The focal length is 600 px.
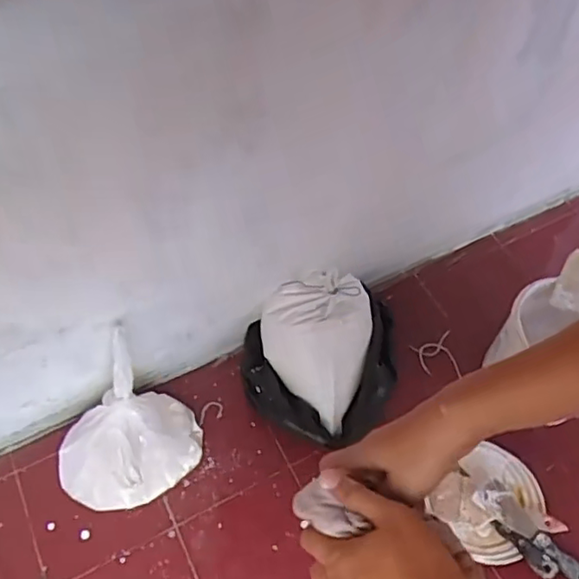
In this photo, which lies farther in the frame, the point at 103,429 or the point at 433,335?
the point at 433,335

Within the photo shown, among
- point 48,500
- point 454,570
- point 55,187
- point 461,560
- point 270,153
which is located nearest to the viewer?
point 454,570

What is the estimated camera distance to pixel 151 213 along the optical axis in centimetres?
75.1

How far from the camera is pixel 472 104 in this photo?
910 mm

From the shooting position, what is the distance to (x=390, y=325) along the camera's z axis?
3.603 ft

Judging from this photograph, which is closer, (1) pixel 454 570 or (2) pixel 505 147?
(1) pixel 454 570

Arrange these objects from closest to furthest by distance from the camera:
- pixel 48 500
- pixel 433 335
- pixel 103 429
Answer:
1. pixel 103 429
2. pixel 48 500
3. pixel 433 335

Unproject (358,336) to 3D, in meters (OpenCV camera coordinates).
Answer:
(0.118, 0.081, 1.037)

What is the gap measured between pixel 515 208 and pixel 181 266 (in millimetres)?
734

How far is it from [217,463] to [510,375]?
68.2 centimetres

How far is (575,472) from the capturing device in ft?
3.288

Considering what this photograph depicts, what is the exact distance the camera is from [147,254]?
32.16 inches

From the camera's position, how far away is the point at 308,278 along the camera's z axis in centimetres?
102.8

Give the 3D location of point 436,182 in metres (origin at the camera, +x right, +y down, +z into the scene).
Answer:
(0.255, -0.185, 1.044)

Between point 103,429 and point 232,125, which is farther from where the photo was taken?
point 103,429

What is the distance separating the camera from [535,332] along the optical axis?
101.5 cm

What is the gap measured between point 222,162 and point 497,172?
0.615m

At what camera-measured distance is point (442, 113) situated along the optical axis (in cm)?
89.3

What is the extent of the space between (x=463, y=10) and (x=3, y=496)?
100.4 centimetres

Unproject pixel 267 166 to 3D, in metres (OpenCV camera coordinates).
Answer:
(-0.029, -0.160, 0.782)

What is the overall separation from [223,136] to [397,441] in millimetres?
399

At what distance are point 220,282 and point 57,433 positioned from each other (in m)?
0.412

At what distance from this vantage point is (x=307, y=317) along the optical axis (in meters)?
1.021
